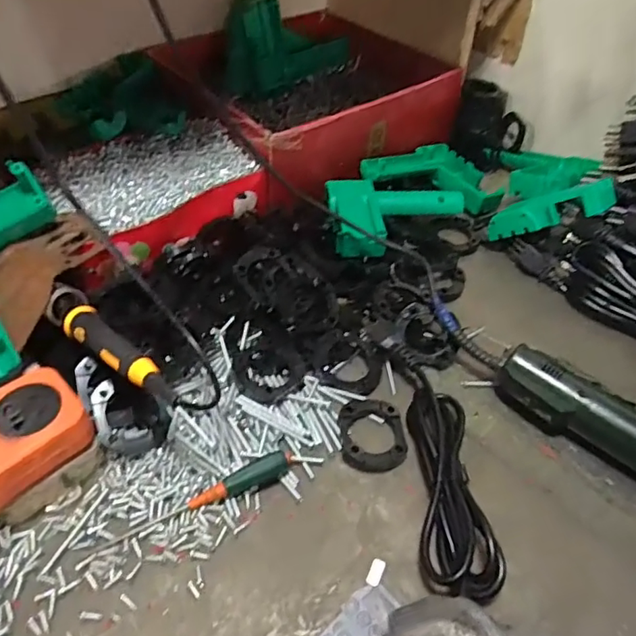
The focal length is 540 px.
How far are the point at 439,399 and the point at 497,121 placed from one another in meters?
0.431

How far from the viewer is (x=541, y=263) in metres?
0.555

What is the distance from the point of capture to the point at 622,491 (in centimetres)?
39.7

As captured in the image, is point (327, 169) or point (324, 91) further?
point (324, 91)

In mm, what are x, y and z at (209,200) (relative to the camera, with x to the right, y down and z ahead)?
(-103, -111, 513)

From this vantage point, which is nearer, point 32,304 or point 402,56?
point 32,304

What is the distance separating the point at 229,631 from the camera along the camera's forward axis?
1.078ft

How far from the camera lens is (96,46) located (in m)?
0.638

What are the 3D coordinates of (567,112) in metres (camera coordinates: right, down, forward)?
(0.300, -0.247, 0.649)

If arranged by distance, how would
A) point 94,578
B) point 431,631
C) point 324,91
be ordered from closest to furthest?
point 431,631
point 94,578
point 324,91

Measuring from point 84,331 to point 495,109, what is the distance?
0.567 m

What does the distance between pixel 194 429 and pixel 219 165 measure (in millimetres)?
273

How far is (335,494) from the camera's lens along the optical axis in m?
0.392

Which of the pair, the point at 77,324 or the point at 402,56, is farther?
the point at 402,56

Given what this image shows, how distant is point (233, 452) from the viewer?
1.324 ft

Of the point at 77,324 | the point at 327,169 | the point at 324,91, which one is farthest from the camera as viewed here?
the point at 324,91

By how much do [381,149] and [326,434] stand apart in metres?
0.353

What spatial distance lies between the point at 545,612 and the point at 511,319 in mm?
270

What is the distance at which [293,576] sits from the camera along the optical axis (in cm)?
35.1

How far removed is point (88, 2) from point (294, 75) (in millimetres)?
262

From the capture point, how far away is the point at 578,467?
1.344 ft

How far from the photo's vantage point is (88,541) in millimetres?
359

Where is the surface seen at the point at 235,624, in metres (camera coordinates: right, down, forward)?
(-0.051, 0.188, 0.331)
